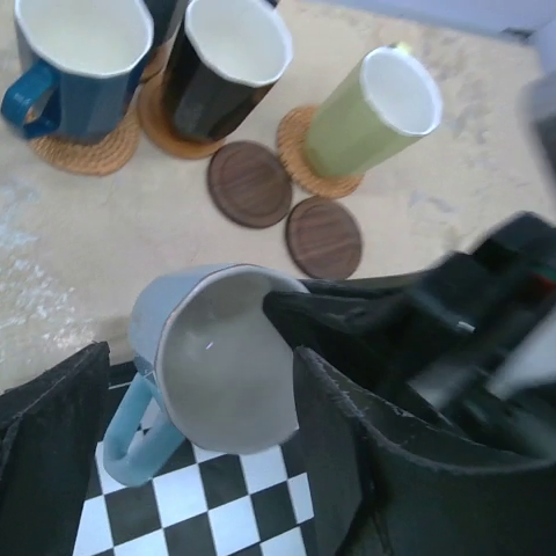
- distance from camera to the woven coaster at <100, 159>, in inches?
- About 15.1 inches
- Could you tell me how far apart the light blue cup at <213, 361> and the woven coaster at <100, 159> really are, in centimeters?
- About 22.5 centimeters
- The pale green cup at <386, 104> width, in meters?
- About 0.076 meters
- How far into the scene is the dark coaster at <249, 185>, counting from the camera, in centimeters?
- About 43.4 centimeters
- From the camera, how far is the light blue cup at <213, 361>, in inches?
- About 9.8 inches
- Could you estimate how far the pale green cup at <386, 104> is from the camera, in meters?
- About 0.386 meters
